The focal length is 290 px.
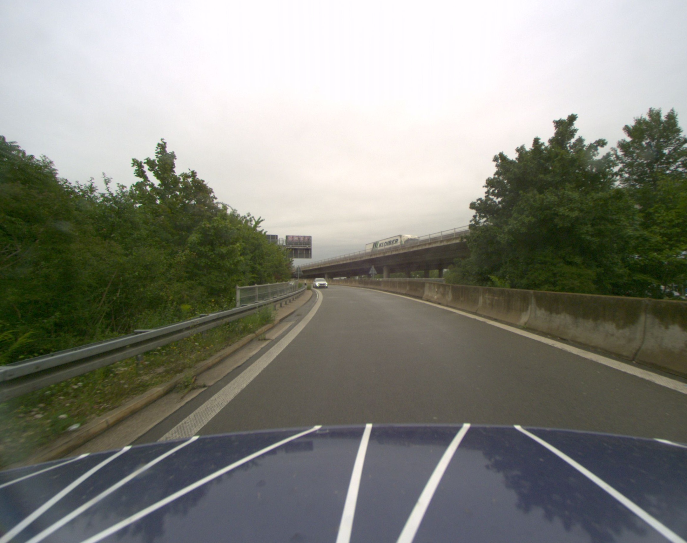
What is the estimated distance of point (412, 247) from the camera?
41247 millimetres

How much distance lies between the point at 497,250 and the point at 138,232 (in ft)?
46.6

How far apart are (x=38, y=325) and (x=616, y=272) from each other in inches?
608

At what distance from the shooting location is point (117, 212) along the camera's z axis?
1161 centimetres

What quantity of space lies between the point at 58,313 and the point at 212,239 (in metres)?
6.76

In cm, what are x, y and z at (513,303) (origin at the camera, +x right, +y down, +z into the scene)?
(492, 93, 788)

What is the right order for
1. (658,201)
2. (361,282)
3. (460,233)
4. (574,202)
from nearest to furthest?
(574,202) → (658,201) → (460,233) → (361,282)

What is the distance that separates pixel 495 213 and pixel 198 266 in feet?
42.9

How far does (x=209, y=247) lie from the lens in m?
13.7

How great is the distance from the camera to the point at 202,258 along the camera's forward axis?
44.9 ft

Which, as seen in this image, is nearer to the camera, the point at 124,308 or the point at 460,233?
the point at 124,308

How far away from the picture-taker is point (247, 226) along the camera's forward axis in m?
30.3

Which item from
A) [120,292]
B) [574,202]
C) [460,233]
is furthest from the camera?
[460,233]

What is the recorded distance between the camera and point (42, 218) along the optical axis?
591 cm

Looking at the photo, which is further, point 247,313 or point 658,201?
point 658,201

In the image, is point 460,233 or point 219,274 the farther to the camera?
point 460,233

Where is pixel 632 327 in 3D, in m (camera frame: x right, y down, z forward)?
(4.71, 0.91, 4.26)

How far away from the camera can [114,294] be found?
7619mm

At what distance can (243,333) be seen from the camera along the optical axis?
853 centimetres

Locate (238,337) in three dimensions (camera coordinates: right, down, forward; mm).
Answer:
(-2792, 1798, 8064)

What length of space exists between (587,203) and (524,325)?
5235 millimetres

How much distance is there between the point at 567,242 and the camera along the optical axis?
9.66 m

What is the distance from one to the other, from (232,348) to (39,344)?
3.11 m
